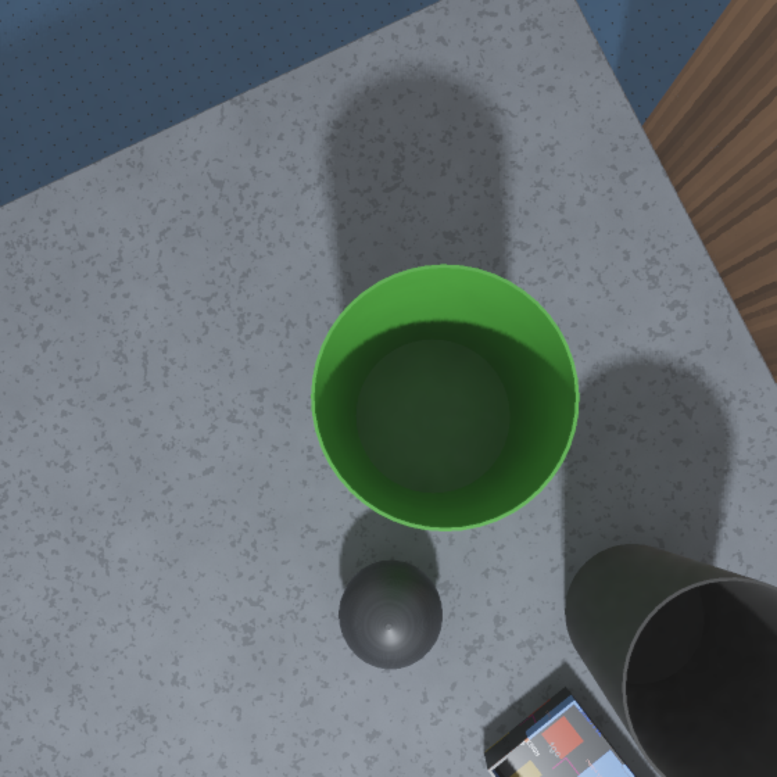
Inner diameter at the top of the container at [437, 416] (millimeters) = 109
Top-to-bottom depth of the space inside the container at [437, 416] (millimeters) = 195
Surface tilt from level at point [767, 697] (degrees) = 88
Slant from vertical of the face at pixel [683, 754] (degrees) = 2
